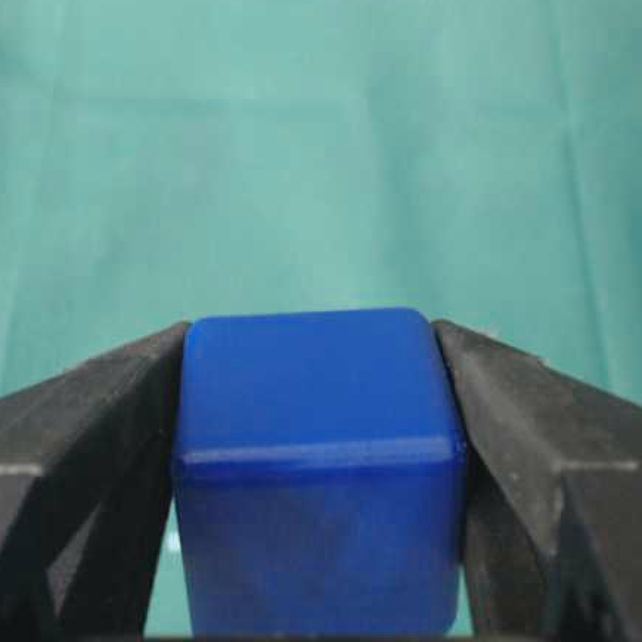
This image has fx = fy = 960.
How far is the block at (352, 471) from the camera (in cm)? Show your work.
Real size ≈ 3.7 cm
Opposite edges: (174, 471), (465, 471)
Size in pixels = 465 - 174 = 291 px
Depth = focal length * real size / size in pixels = 960 * 3.7 / 291 = 12.2 cm
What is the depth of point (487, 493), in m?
0.127
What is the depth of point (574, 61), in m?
0.457
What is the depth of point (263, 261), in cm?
41.2
